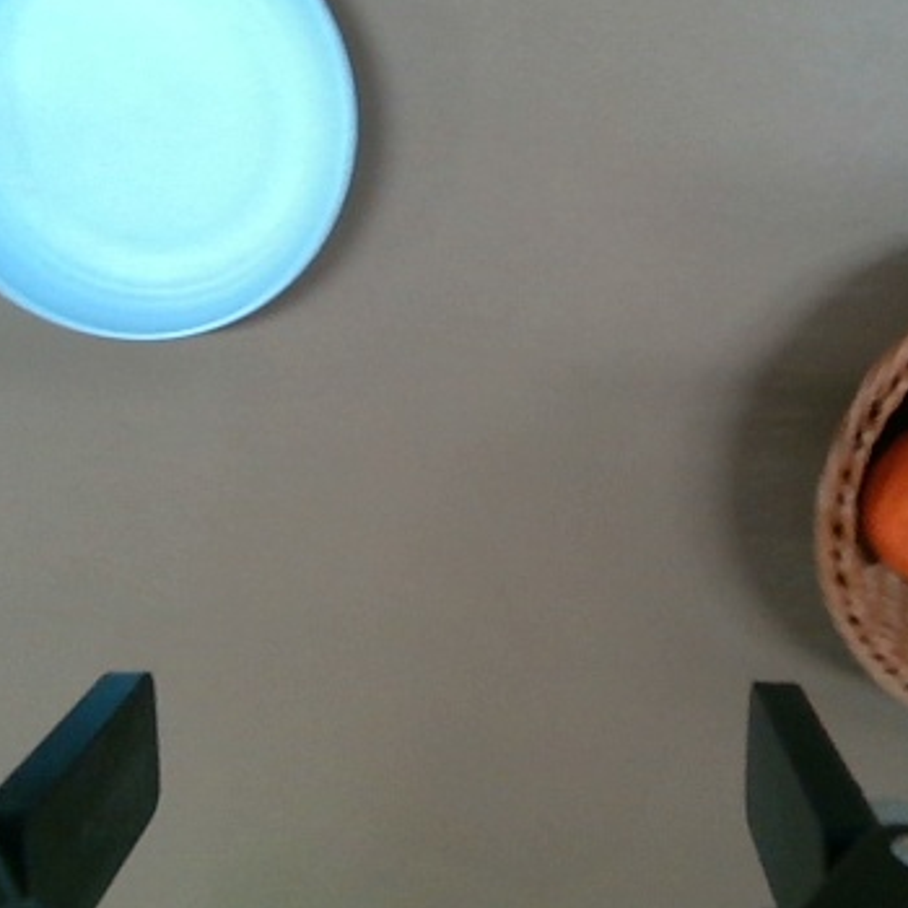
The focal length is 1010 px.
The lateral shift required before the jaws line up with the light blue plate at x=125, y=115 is 16.7 cm left.
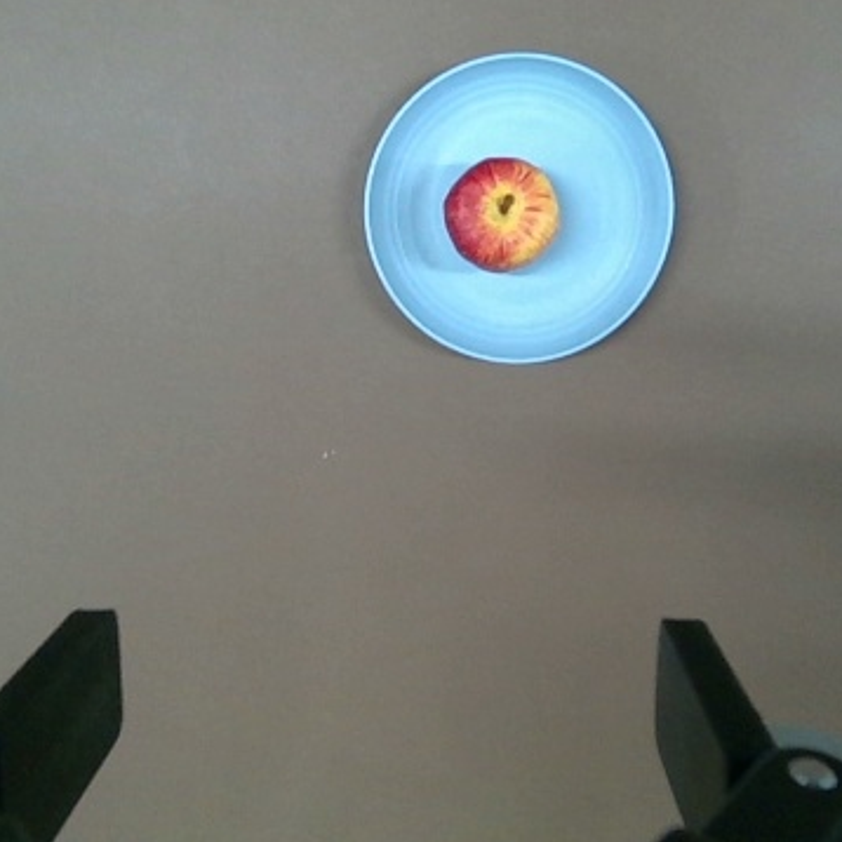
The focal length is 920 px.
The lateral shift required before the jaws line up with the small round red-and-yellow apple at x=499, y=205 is 4.1 cm right.
